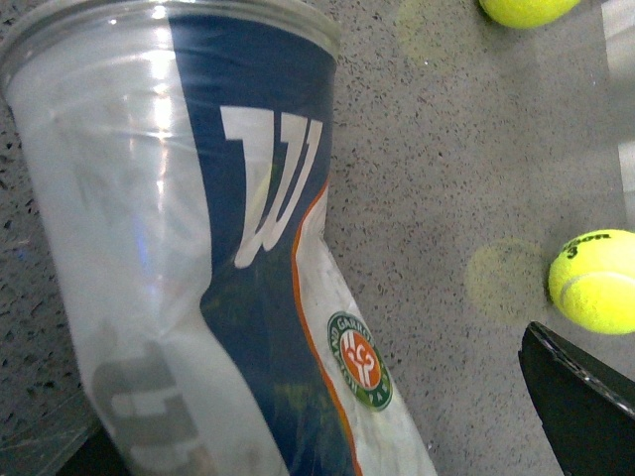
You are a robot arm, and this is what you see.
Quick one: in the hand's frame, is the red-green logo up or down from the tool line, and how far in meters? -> down: 0.02 m
